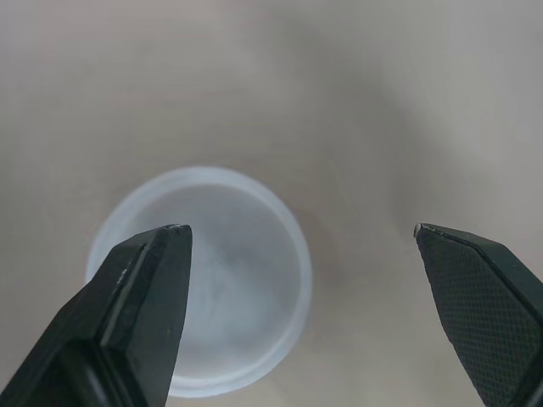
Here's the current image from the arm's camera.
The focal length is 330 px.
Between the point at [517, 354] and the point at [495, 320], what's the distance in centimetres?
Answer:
0.7 centimetres
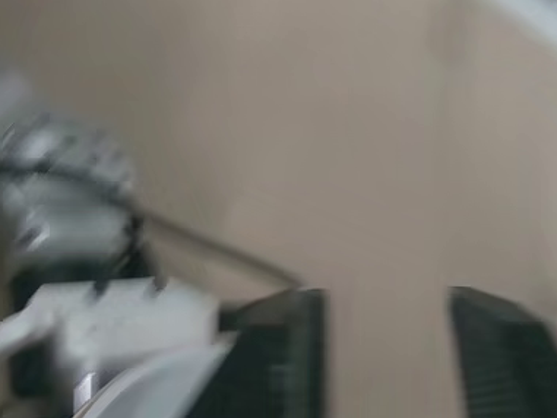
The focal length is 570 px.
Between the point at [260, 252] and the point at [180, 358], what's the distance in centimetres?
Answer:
20.3 centimetres
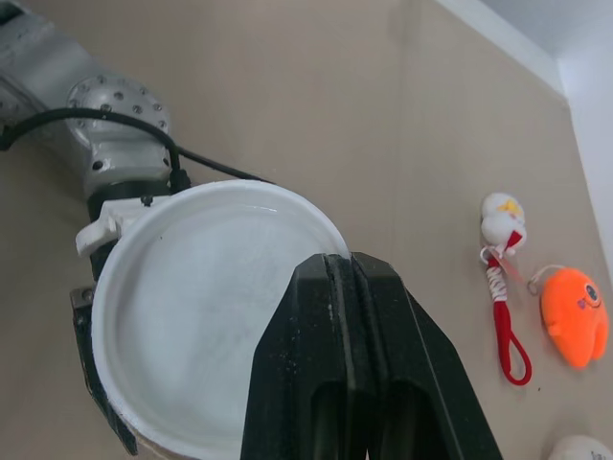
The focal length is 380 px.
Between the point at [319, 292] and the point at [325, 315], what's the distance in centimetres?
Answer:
0.6 centimetres
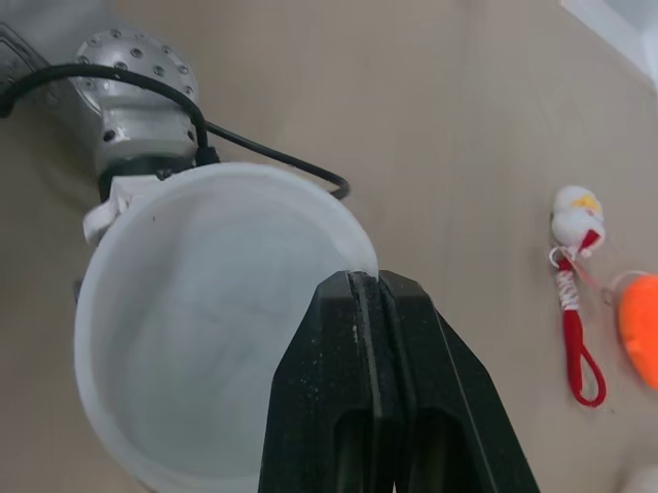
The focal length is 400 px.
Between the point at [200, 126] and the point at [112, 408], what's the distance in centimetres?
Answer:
16.1 centimetres
